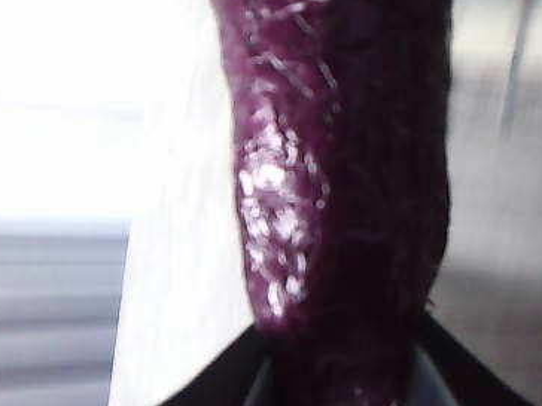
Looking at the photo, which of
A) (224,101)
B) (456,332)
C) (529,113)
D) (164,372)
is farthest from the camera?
(164,372)

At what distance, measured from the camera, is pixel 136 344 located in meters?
0.597

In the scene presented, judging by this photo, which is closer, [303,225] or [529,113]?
[303,225]

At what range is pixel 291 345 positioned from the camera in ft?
0.333

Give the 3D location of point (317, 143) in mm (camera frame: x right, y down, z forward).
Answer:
(6, -8, 88)

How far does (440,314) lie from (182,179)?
0.296 metres

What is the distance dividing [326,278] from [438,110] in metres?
0.029

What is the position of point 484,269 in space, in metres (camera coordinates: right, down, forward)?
(0.076, 0.024, 0.232)

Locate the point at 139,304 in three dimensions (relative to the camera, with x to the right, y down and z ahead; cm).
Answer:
(-11.2, 8.7, 59.8)

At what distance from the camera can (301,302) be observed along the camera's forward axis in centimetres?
9.7

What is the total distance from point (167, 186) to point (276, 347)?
446 mm

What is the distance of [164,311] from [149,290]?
44mm

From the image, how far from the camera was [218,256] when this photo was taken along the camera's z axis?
0.447 m

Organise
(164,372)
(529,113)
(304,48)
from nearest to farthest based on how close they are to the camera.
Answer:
(304,48) → (529,113) → (164,372)

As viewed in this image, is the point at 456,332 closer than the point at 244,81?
No

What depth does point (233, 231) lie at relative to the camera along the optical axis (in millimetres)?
426

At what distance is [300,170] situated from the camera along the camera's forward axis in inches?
3.56

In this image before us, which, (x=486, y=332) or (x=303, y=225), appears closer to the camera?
(x=303, y=225)

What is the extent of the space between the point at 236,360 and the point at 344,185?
0.035 meters

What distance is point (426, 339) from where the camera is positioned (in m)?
0.112

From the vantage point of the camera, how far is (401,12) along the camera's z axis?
0.084 meters

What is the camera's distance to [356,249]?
0.093 meters

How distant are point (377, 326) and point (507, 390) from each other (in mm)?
21
